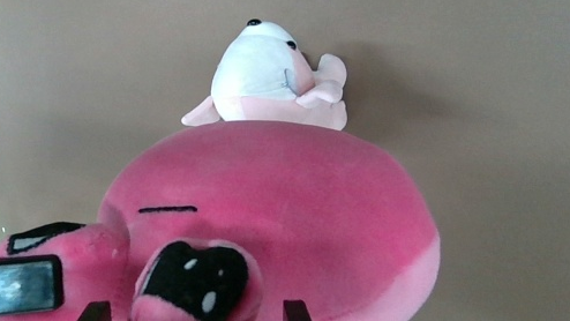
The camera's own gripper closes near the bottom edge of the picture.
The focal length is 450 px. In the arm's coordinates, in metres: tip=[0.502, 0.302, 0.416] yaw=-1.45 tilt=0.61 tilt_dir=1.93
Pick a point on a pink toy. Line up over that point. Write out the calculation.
Pink toy: pixel (237, 218)
Where the gripper would land: (196, 319)
Gap right in the image ≈ -0.007 m (measured parallel to the ground, though from here the point appears right of the landing spot)
Gap up in the image ≈ 0.024 m
Image right, in the arm's axes = (cos(yaw), sin(yaw)) = (cos(-1.45), sin(-1.45)) = (0.121, -0.993)
Image up, in the arm's axes = (-sin(yaw), cos(yaw)) = (0.993, 0.121)
Move = gap right × image right + gap up × image up = -0.007 × (0.121, -0.993) + 0.024 × (0.993, 0.121) = (0.023, 0.010) m
New position = tip + move = (0.502, 0.302) + (0.023, 0.010) = (0.525, 0.312) m
Distance to move = √(0.023² + 0.010²) = 0.025 m
Lined up already (within 0.02 m)? 0.025 ≥ 0.02, so no
